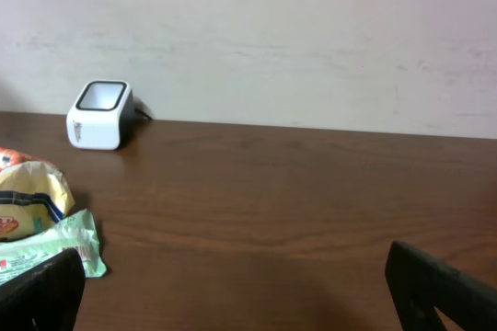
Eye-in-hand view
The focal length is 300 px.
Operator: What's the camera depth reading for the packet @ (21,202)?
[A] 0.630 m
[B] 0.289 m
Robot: B
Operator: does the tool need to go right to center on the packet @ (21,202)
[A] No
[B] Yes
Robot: A
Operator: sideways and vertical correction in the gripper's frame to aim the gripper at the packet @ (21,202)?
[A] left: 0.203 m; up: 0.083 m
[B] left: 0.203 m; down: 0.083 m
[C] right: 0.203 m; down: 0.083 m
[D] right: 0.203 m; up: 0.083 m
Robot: B
